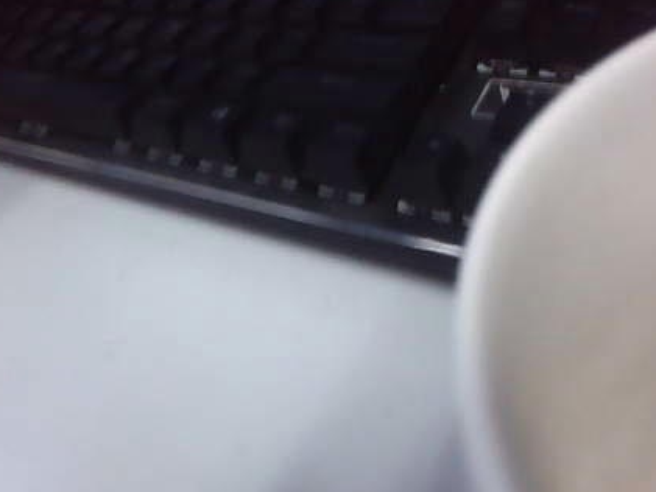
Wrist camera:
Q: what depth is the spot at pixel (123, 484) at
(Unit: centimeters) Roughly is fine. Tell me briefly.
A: 18 centimetres.
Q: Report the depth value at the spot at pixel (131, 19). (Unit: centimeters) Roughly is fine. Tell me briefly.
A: Depth: 28 centimetres.
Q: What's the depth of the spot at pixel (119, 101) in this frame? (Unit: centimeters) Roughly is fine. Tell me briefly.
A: About 24 centimetres from the camera.
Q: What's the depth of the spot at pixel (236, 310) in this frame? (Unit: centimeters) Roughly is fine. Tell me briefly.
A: 22 centimetres.
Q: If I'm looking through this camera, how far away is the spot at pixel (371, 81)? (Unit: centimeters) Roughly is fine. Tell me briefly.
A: 21 centimetres from the camera.
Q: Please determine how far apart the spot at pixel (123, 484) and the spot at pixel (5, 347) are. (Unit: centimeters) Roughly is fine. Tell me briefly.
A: They're about 7 centimetres apart.
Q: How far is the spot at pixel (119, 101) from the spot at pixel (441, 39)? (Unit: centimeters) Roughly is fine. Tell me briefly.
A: Straight line: 11 centimetres.
